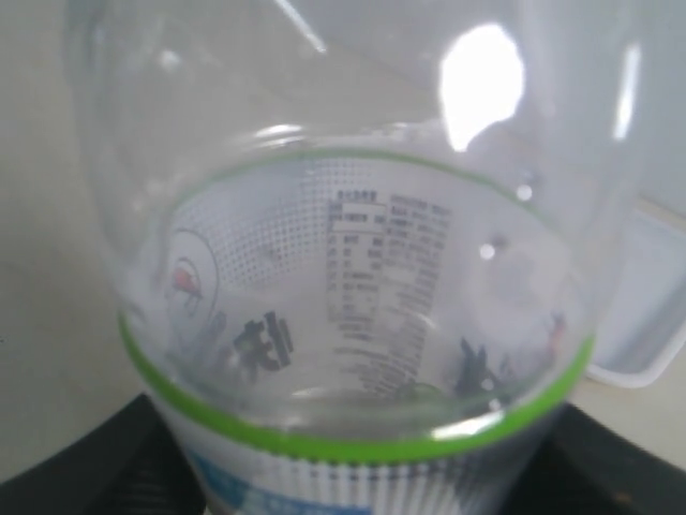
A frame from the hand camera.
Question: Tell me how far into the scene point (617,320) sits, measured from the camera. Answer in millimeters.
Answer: 278 mm

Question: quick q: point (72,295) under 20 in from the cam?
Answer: yes

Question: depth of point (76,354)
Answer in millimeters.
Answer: 213 mm

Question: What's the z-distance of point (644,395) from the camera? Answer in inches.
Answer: 9.5 in

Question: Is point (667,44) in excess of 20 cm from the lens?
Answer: yes

